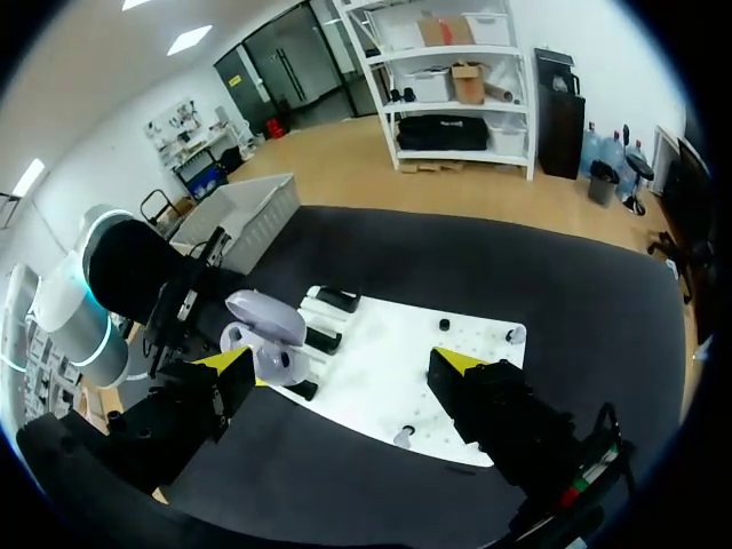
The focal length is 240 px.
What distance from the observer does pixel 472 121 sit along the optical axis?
4.820 feet

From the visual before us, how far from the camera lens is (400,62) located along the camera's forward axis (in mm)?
1408

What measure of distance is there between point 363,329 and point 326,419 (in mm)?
117

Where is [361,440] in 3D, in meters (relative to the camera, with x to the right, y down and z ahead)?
(0.012, 0.183, 0.207)

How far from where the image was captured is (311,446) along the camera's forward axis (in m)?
0.215

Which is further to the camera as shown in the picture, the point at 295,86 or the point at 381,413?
the point at 295,86

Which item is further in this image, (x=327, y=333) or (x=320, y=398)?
(x=327, y=333)

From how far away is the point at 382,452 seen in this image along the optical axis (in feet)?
0.630

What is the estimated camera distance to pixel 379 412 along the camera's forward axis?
0.218 metres

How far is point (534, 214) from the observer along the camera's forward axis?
1182mm

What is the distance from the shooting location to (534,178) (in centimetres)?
135.7

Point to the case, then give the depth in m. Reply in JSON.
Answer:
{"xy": [271, 334], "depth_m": 0.117}

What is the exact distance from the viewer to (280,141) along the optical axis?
384.2cm

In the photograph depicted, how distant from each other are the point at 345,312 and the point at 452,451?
213 mm

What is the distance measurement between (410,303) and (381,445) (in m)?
0.174

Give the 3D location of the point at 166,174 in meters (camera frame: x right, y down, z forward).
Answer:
(-2.914, -1.471, 2.816)

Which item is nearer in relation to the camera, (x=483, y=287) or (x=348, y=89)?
(x=483, y=287)

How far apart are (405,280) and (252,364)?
250 mm
